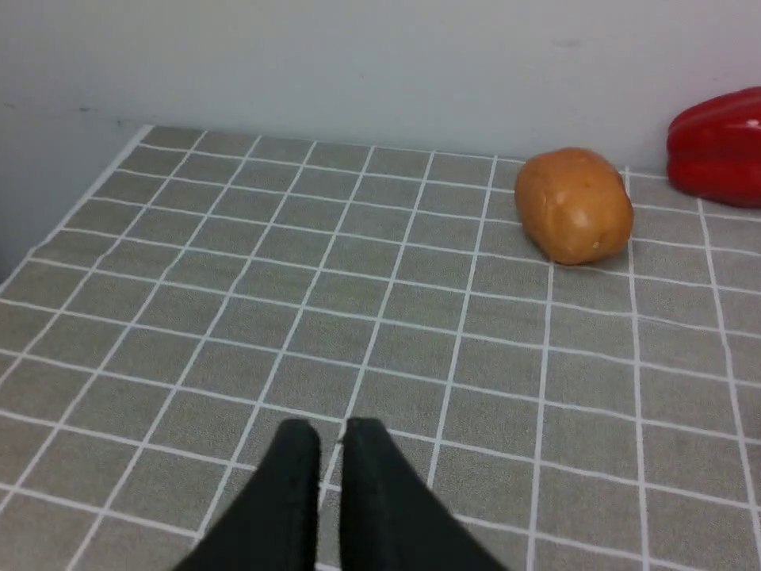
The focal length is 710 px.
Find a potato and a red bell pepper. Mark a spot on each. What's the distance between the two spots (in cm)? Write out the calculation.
Potato: at (571, 204), depth ≈ 40.3 cm
Red bell pepper: at (741, 146), depth ≈ 44.3 cm
Offset in the image plane ≈ 12.5 cm
Depth offset = 44.3 - 40.3 = 4.0 cm
Distance = sqrt(offset in the image plane^2 + depth offset^2) = sqrt(12.5^2 + 4.0^2) = 13.1 cm
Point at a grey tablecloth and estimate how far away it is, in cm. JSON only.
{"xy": [251, 316], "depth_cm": 40.9}
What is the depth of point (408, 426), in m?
0.348
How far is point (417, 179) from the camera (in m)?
0.512
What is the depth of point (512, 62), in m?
0.491
